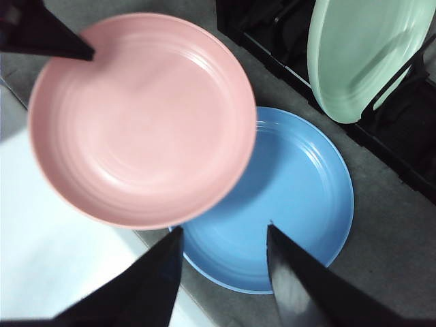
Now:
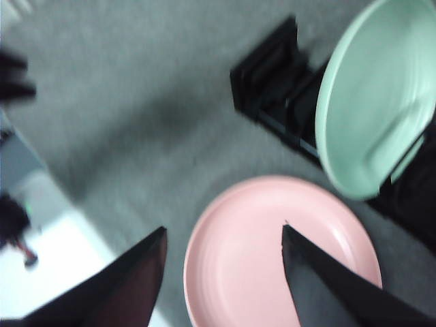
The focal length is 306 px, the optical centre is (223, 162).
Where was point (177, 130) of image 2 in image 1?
hidden
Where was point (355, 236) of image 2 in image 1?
[332, 162]
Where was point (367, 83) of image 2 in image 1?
[364, 0]
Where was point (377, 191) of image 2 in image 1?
[359, 120]
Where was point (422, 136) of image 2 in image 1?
[408, 68]
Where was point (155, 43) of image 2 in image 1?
out of view
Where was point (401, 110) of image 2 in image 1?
[391, 39]
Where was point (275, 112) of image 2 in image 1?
[262, 34]
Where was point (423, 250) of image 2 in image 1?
[393, 179]
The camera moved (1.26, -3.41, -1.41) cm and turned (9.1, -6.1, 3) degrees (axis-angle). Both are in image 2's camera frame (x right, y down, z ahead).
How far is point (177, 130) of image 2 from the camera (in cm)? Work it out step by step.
Match in image 1: hidden, so can't triangulate
Depth ≈ 44.9 cm
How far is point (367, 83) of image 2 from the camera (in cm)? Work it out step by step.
Match in image 1: (364, 0)
Lens distortion: small
Corrected for the turn = (364, 0) rotated by (-9.1, 6.1, -3) degrees = (386, 44)
Disparity in y = 44 − 83 = -39 px
Pixels from centre = 44 − 162 = -118 px
Depth = (focal length × move down − pixels from centre × move ahead) ÷ disparity = (306 × (-3.41) − (-118) × (-1.41)) ÷ (-39) = (-1043.46 − 166.38) ÷ (-39) = -1209.84 ÷ (-39) = 31.0 cm
